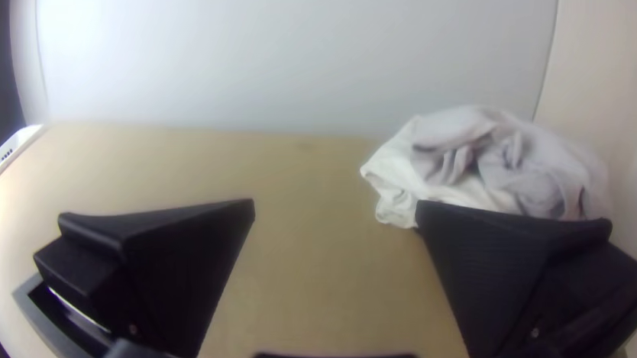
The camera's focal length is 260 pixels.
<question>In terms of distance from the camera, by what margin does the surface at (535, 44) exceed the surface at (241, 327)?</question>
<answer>201mm</answer>
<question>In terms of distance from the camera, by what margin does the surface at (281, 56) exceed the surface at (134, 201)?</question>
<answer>174mm</answer>
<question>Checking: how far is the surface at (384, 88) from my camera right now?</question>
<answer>536mm</answer>
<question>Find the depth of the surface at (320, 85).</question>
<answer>543mm</answer>
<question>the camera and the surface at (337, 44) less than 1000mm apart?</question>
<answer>Yes</answer>
